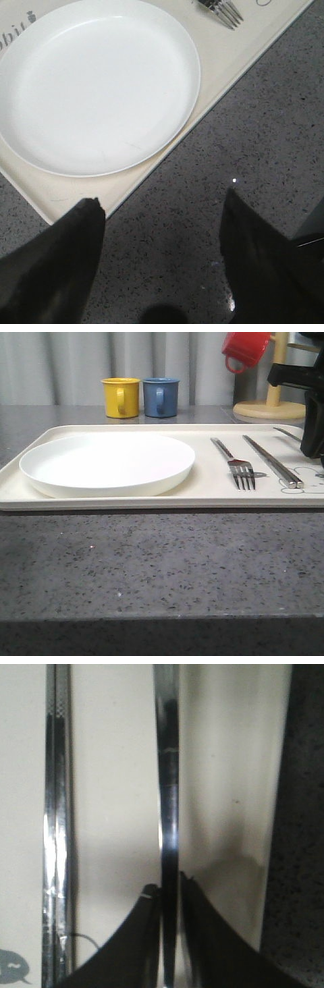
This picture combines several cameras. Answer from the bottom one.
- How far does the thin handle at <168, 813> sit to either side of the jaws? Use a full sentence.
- The off-center distance of the thin handle at <168, 813> from the gripper centerline is 0.1 in left.
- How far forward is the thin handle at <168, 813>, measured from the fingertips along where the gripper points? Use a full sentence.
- The approach-axis offset between the TCP and the thin handle at <168, 813> is 0.6 in.
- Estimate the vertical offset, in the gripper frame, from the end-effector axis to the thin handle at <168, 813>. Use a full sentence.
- In the gripper frame, the vertical correction needed to align with the thin handle at <168, 813> is 1.2 in up.
